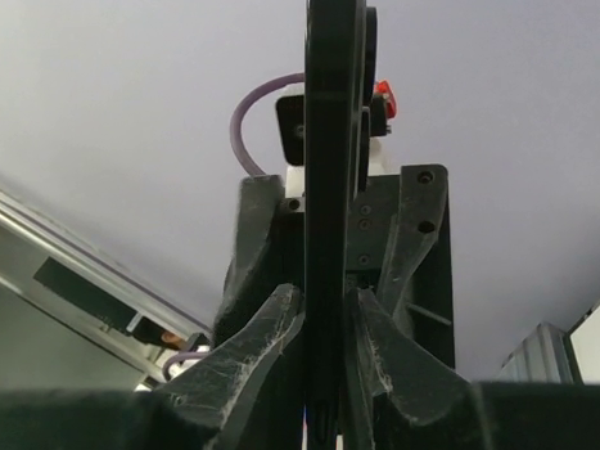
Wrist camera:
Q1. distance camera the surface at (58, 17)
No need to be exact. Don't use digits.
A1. Seventy-one centimetres.

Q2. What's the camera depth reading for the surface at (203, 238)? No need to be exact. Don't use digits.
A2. Seventy-eight centimetres.

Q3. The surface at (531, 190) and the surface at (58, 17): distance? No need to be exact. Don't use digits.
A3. Sixty-two centimetres.

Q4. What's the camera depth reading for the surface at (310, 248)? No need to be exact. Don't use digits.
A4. Eleven centimetres.

